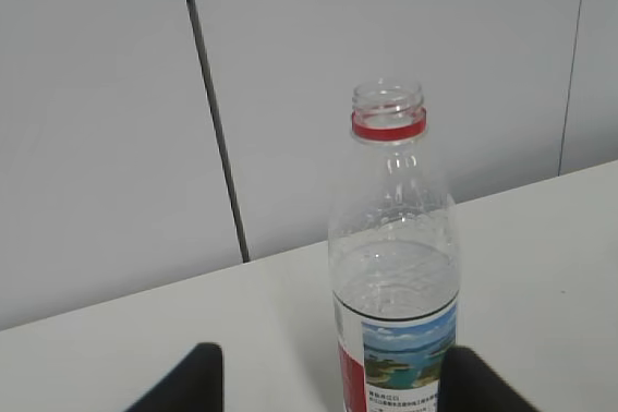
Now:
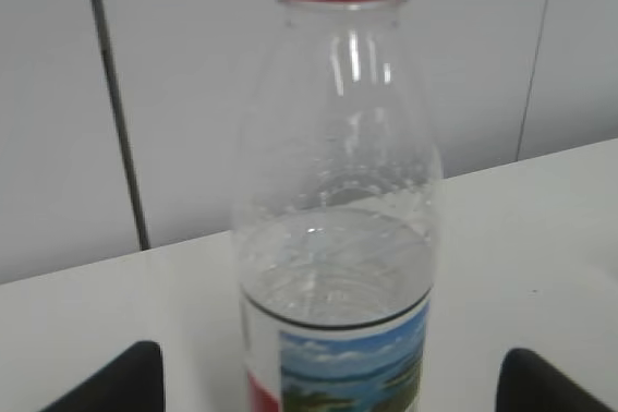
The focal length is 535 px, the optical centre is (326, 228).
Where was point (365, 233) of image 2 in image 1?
[412, 262]
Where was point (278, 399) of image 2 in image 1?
[362, 364]
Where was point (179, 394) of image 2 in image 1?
[286, 370]
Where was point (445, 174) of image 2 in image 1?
[493, 187]
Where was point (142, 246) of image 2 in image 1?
[243, 258]
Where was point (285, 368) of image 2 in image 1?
[365, 345]
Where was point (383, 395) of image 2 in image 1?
[428, 361]
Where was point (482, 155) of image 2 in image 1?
[527, 168]
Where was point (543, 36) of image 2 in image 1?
[577, 63]
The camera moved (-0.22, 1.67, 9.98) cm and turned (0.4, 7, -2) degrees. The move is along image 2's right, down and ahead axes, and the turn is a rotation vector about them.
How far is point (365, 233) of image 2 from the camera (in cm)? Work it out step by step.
Same point in image 1: (412, 262)
Lens distortion: small
Corrected for the turn = (412, 262) rotated by (-0.4, -7, 2) degrees = (345, 267)
Parallax in y = 267 − 233 = 34 px
Pixels from centre = 267 − 228 = 39 px
Depth = (focal length × move down − pixels from centre × move ahead) ÷ parallax = (535 × 1.67 − 39 × 9.98) ÷ 34 = (893.45 − 389.22) ÷ 34 = 504.23 ÷ 34 = 14.8 cm
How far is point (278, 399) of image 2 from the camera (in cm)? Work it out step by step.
Same point in image 1: (362, 364)
Lens distortion: small
Corrected for the turn = (362, 364) rotated by (-0.4, -7, 2) degrees = (292, 368)
Parallax in y = 368 − 399 = -31 px
Pixels from centre = 368 − 228 = 140 px
Depth = (focal length × move down − pixels from centre × move ahead) ÷ parallax = (535 × 1.67 − 140 × 9.98) ÷ (-31) = (893.45 − 1397.2) ÷ (-31) = -503.75 ÷ (-31) = 16.2 cm
